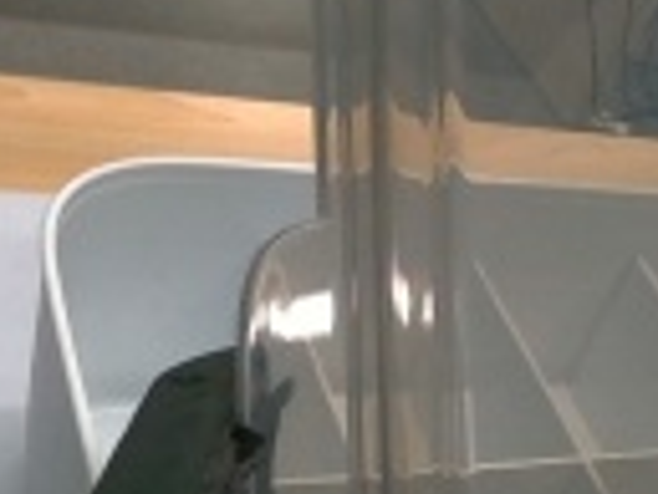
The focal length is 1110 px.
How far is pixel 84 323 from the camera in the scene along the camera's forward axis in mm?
272

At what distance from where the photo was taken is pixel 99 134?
43.1 cm

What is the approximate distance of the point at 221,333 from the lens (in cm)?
29.5

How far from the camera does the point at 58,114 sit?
0.433 meters

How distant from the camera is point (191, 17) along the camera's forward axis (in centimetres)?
172.8

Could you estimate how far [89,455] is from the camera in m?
0.187

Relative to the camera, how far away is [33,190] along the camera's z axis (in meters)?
0.393

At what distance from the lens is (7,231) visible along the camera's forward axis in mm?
348

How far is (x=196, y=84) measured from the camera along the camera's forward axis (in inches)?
62.54
